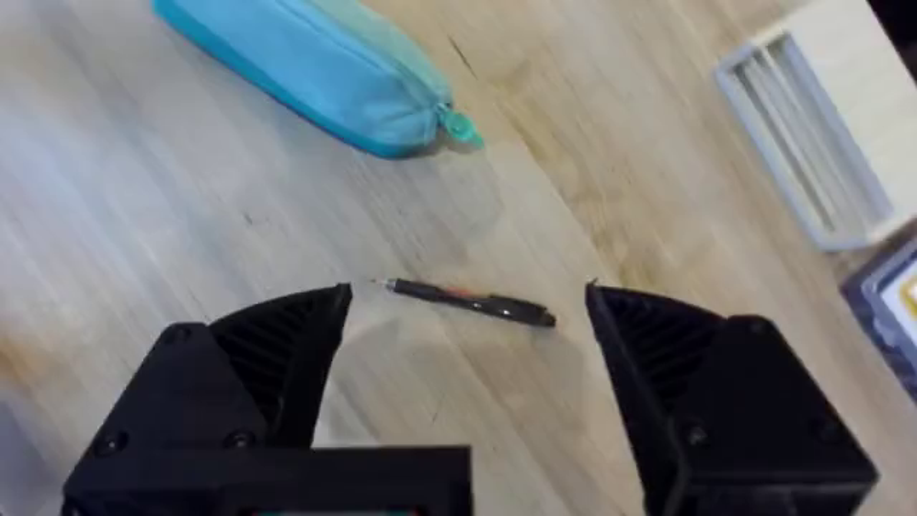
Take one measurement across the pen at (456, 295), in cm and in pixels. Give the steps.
Real size: about 13.3 cm
Endpoints: (386, 279), (555, 319)
Size in pixels = sqrt((555 - 386)^2 + (319 - 279)^2) = 174 px
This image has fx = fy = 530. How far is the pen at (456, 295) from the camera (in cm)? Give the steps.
Depth = focal length * real size / size in pixels = 530 * 13.3 / 174 = 40.5 cm
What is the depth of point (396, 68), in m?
0.327
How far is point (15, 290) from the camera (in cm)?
36.3
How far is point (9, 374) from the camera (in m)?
0.358
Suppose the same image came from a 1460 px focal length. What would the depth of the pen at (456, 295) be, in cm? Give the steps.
Depth = focal length * real size / size in pixels = 1460 * 13.3 / 174 = 111.6 cm
